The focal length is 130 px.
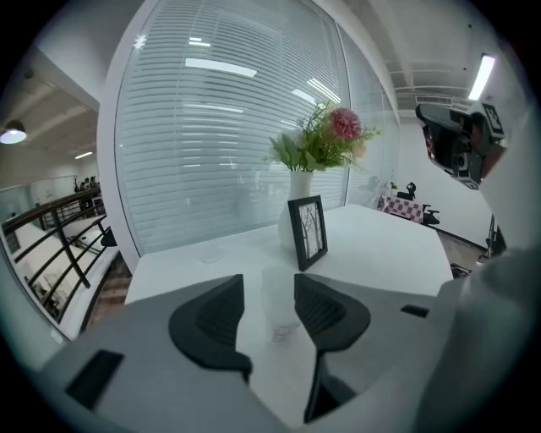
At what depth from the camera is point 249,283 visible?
9.31 inches

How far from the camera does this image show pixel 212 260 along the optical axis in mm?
294

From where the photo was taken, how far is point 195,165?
31.9 centimetres

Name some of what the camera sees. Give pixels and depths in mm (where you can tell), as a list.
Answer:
- white vase (299, 183): 295 mm
- cotton swab container (279, 309)

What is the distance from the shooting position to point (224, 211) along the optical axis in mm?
402

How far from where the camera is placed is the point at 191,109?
0.855ft

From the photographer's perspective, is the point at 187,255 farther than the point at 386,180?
No

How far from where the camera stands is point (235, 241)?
38.8 centimetres

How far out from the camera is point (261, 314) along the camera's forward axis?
17.6 cm

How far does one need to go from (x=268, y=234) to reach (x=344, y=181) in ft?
2.206

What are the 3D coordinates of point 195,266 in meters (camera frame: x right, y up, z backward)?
(-0.174, -0.123, -0.267)

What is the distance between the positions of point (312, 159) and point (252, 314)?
29.8 cm

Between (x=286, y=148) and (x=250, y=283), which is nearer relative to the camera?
(x=250, y=283)

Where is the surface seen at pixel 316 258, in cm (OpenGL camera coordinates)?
(11.8, -10.8, -29.9)

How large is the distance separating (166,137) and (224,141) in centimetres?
16.3

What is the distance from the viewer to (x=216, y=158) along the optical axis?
34.7 cm

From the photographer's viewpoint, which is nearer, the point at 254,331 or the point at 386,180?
the point at 254,331

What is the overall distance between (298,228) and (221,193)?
0.261 metres
